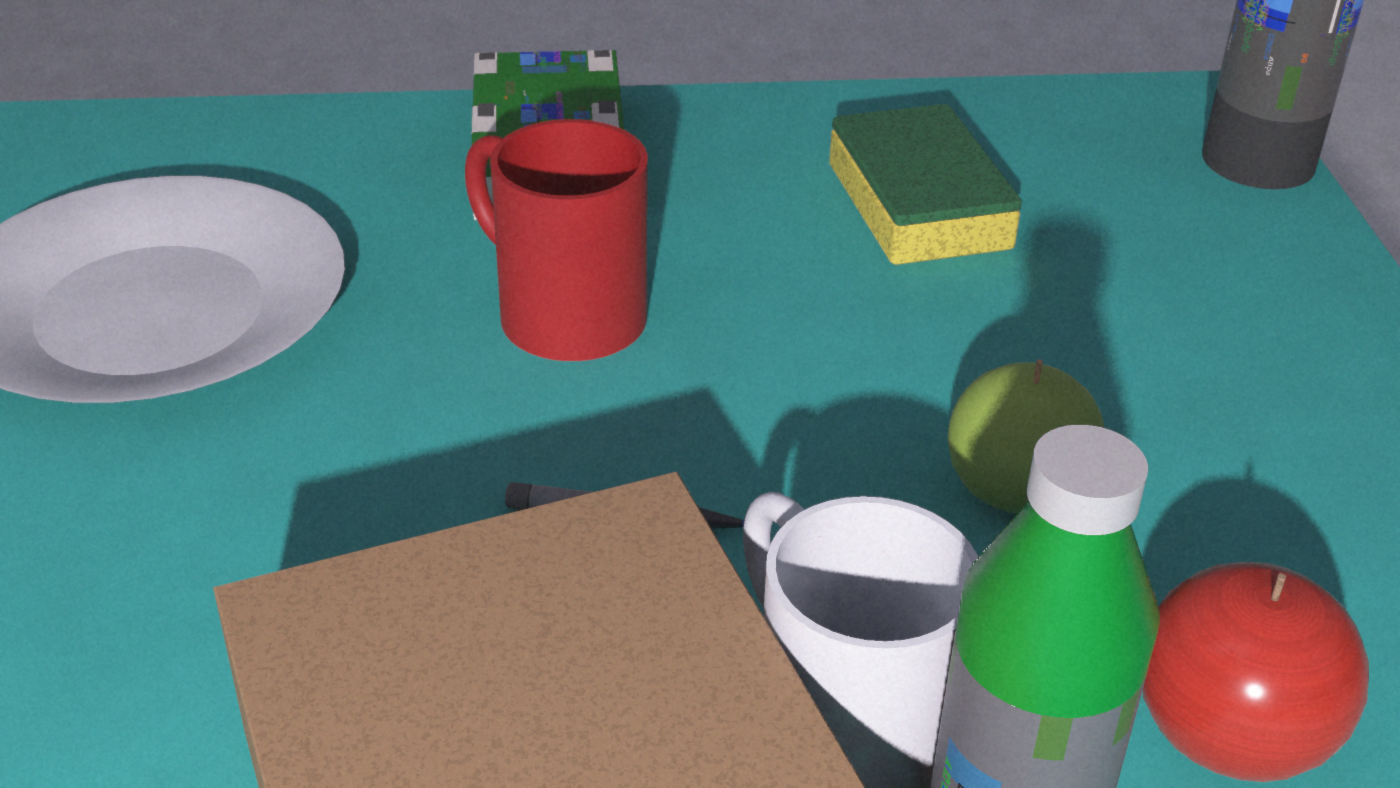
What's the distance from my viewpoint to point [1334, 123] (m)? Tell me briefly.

Roughly 2.571 meters from the viewpoint.

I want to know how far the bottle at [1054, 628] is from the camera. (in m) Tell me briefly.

0.464 meters from the camera.

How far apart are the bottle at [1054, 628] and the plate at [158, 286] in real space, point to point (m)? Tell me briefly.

roughly 0.502 meters

